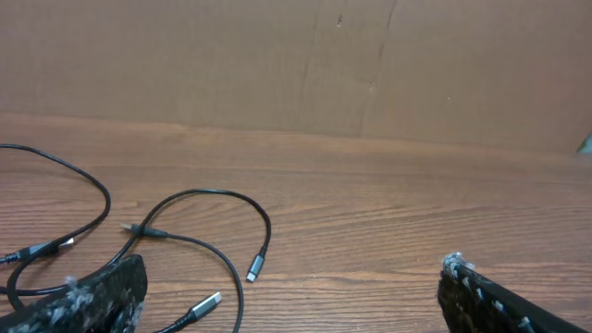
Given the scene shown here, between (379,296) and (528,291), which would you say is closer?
(379,296)

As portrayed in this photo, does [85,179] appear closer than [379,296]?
No

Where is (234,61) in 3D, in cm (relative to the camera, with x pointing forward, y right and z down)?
(54.9, -11.4, -19.4)

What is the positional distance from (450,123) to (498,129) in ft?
0.464

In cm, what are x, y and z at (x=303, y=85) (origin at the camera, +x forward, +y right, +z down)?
(59.6, 1.4, -16.2)

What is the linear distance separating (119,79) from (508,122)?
2.826 feet

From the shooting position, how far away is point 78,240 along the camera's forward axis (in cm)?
30.5

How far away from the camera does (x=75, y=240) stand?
0.997ft

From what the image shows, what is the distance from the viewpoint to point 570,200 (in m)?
0.564

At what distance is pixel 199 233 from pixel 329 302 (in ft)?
0.530

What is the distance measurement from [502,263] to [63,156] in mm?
614

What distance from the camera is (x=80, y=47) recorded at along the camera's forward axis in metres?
0.492

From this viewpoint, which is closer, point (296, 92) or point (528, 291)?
point (528, 291)

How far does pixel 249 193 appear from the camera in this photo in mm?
422

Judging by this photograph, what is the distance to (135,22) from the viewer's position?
49.0 cm

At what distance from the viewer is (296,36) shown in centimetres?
54.9

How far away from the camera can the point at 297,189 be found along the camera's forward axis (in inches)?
17.76
